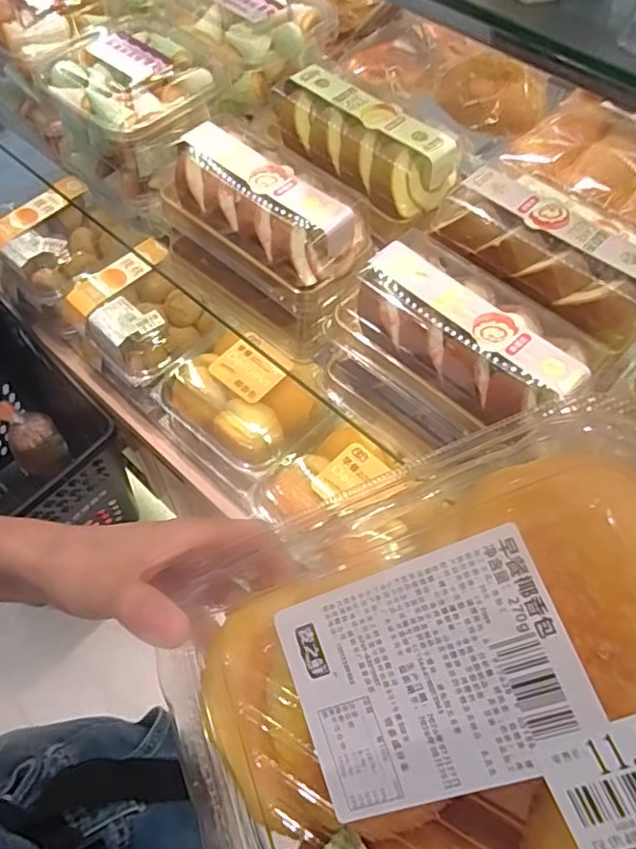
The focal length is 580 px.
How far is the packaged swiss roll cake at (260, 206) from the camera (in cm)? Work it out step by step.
Edges: (177, 145), (356, 262)
True size ≈ 19.3 cm
Size in pixels = √((356 − 177)² + (262 − 145)²) = 214 px
Distance from the camera = focal length × true size ÷ size in pixels = 580 × 19.3 ÷ 214 = 52.3 cm
